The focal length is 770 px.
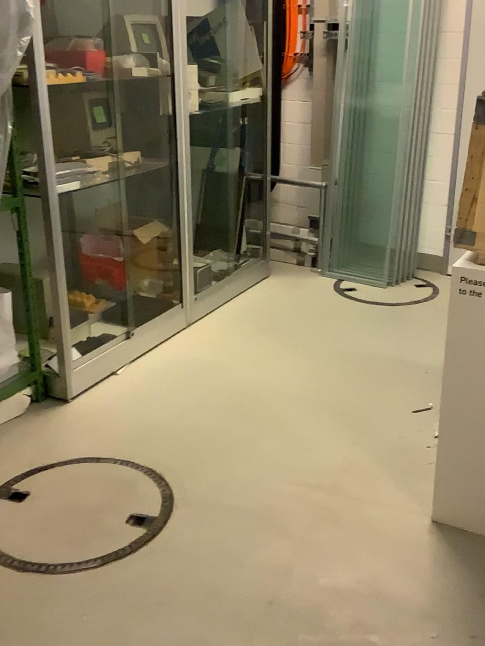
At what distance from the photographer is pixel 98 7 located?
423 cm

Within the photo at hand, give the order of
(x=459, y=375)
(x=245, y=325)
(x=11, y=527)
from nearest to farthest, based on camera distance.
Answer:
(x=459, y=375) → (x=11, y=527) → (x=245, y=325)

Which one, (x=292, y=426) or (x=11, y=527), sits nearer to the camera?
(x=11, y=527)

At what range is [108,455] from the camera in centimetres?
292

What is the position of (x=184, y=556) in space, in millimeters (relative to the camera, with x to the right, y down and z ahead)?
(-176, 712, 2376)

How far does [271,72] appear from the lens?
4.54m

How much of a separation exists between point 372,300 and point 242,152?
3.87ft

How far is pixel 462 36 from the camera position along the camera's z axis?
14.7ft

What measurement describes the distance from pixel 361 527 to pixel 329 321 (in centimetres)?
181

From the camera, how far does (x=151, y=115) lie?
13.0 ft

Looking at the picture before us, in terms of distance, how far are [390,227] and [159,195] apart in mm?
1551

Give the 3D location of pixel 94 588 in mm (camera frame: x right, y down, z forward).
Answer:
(-425, 763, 2248)

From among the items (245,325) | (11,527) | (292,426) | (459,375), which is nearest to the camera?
(459,375)

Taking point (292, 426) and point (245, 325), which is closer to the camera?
point (292, 426)

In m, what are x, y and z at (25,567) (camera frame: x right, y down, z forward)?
(-0.65, 0.73, 2.34)

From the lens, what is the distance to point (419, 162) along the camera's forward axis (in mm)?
4734

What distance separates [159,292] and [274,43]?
1.70m

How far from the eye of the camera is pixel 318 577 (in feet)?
7.46

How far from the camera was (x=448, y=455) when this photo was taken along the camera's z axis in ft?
7.95

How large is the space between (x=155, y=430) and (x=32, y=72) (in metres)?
1.46

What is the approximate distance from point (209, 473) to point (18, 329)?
1.04 metres

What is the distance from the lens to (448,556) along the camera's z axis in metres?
2.35

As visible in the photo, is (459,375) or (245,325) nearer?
(459,375)
